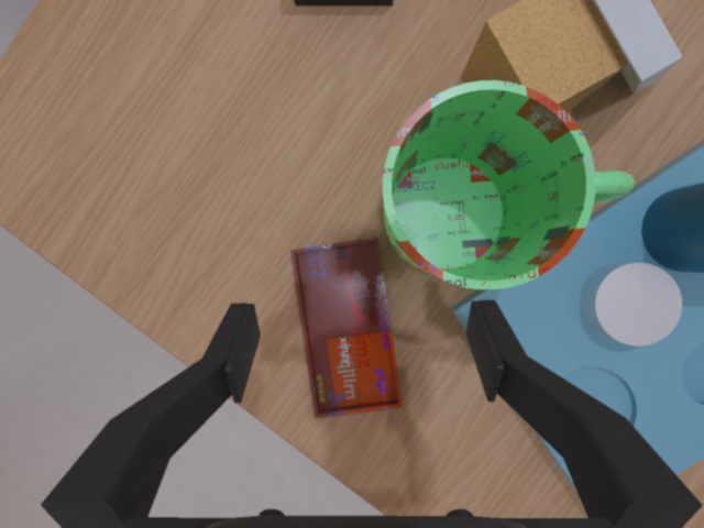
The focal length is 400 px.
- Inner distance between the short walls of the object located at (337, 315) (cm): 10.8
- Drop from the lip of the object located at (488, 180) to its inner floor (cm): 10.1
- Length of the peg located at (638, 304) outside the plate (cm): 1.7
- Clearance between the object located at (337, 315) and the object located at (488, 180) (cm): 0.7
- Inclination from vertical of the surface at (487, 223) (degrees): 90
